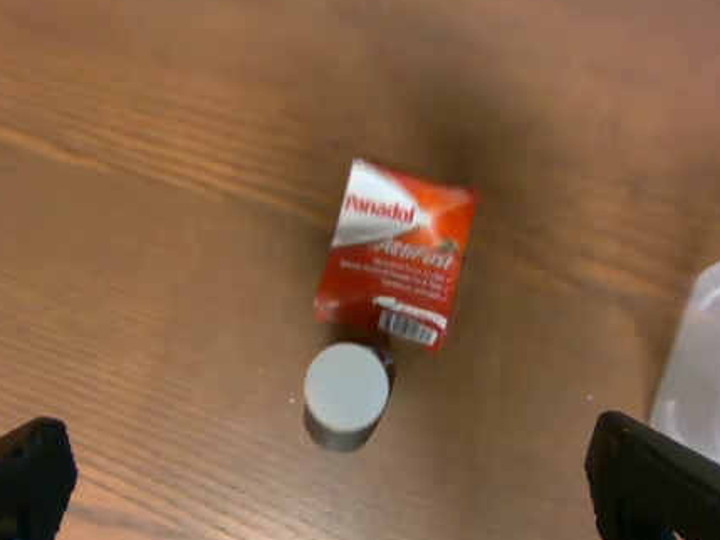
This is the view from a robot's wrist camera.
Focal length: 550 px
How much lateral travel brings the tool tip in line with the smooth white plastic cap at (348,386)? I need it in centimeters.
1.1 cm right
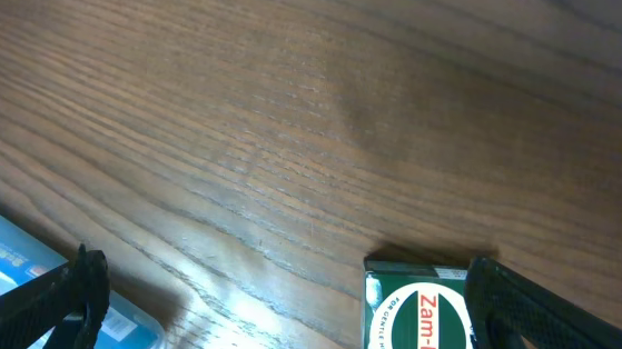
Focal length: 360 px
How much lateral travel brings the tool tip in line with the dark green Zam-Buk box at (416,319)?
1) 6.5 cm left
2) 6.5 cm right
2
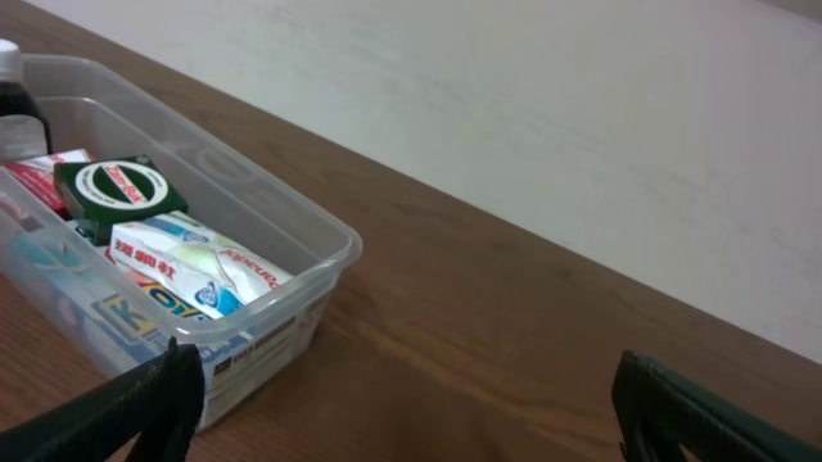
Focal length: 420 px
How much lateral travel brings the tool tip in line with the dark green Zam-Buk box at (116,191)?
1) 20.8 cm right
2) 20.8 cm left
2
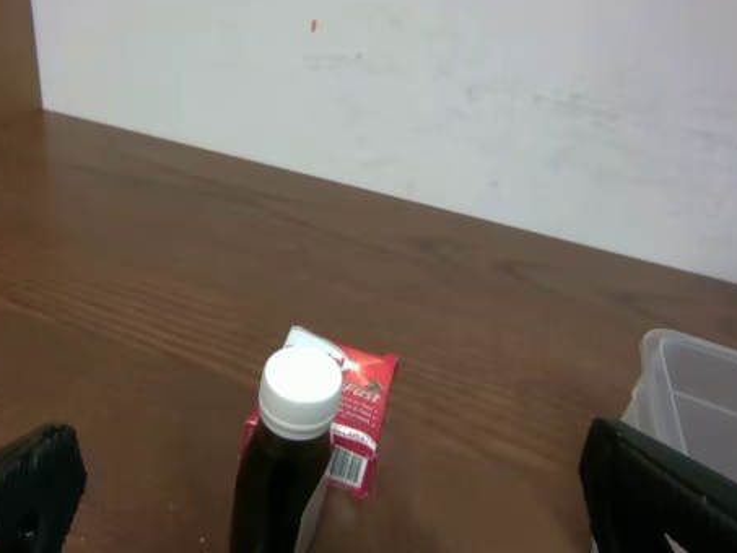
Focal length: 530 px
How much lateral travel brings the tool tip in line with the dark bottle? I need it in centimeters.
1.4 cm left
